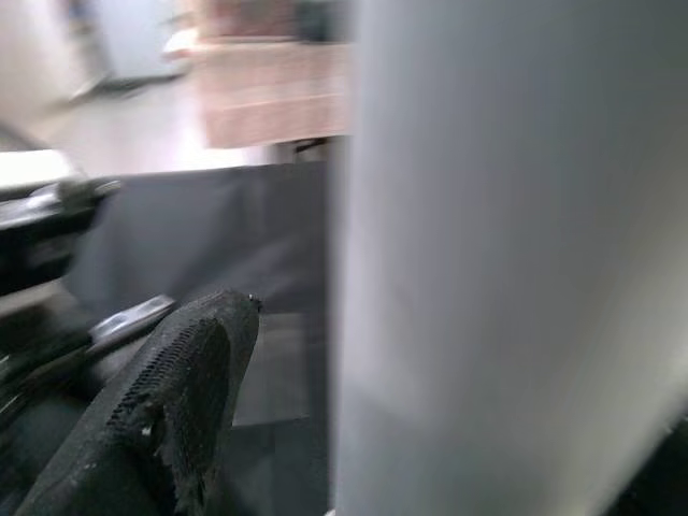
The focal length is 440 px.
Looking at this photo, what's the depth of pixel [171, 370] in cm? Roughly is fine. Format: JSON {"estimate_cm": 7}
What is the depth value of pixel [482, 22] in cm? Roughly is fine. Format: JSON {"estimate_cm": 4}
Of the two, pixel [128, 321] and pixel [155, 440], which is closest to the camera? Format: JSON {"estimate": "pixel [155, 440]"}
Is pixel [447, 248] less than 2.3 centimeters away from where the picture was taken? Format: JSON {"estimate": false}
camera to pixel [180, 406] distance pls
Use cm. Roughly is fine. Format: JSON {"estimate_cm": 7}
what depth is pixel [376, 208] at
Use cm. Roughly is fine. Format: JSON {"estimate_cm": 5}
